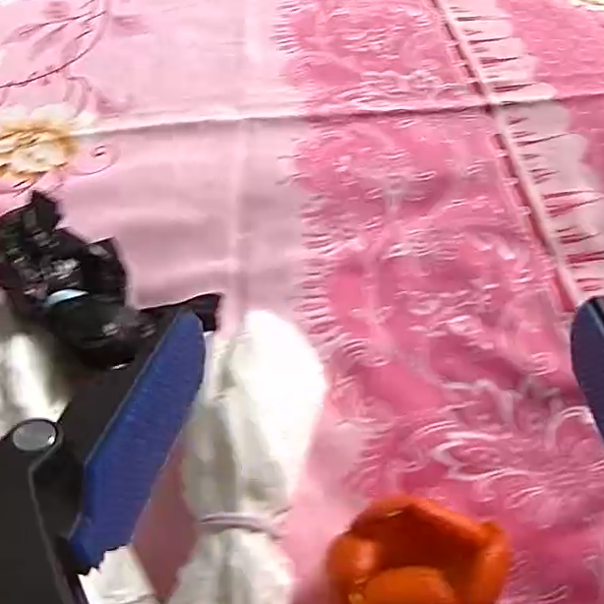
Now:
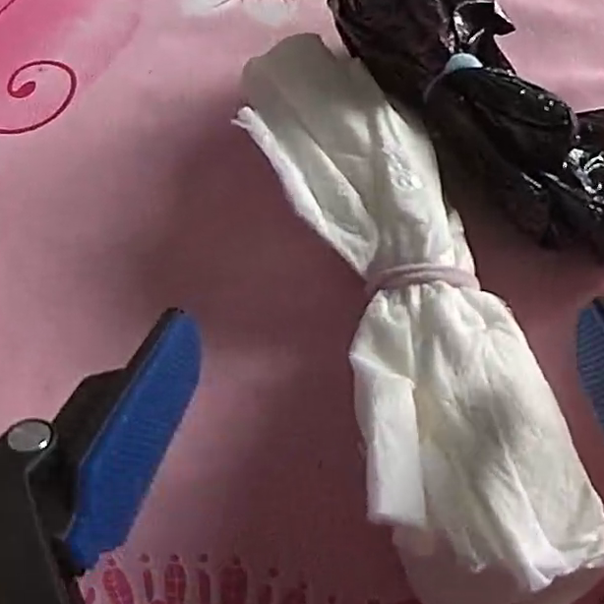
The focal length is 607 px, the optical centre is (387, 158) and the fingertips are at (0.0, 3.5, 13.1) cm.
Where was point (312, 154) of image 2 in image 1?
out of view
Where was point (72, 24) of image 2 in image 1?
out of view
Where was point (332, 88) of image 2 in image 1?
out of view
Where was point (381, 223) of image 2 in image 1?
[9, 411]
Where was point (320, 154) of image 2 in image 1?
out of view
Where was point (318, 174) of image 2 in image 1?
out of view
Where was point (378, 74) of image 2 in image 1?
[17, 312]
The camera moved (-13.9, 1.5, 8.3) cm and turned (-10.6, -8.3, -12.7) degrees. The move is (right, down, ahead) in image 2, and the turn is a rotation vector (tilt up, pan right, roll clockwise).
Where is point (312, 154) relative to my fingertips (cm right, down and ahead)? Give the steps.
In image 1: out of view, so can't triangulate
Depth ~ 15.9 cm
Right of the camera = (x - centre x) * depth / focal length = (312 - 387) * 15.9 / 607 = -2.0 cm
Down from the camera = (y - centre y) * depth / focal length = (154 - 158) * 15.9 / 607 = -0.1 cm
From the fingertips = (right, down, depth) - fingertips = (-2.0, -0.1, 15.9) - (0.0, 3.5, 13.1) = (-2.0, -3.6, 2.8) cm
Would the fingertips close on that exact spot? no
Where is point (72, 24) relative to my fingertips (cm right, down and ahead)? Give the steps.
In image 1: out of view, so can't triangulate
Depth ~ 21.7 cm
Right of the camera ~ -12.7 cm
Down from the camera ~ -5.4 cm
From the fingertips = (right, down, depth) - fingertips = (-12.7, -5.4, 21.7) - (0.0, 3.5, 13.1) = (-12.7, -8.9, 8.6) cm
Would the fingertips close on that exact spot? no
